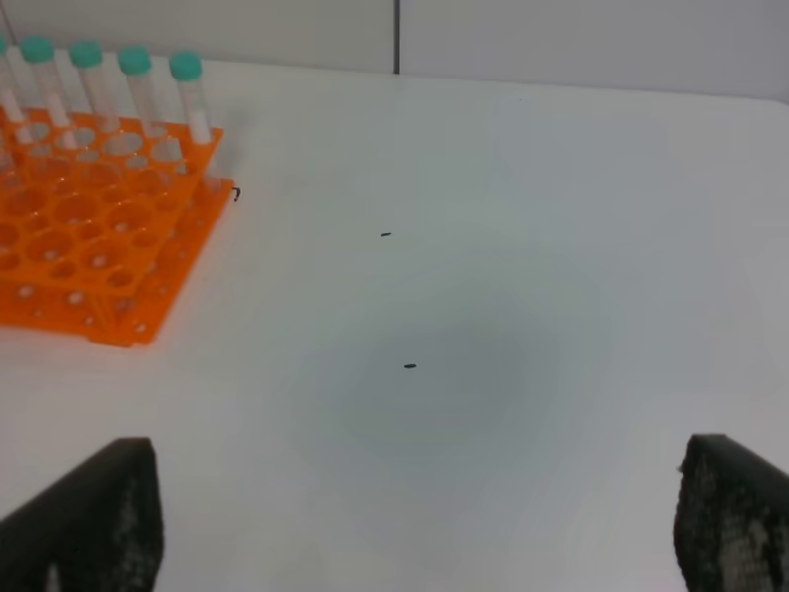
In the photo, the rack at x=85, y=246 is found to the left of the gripper.
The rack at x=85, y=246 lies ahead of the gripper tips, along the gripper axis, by 35.2 cm.
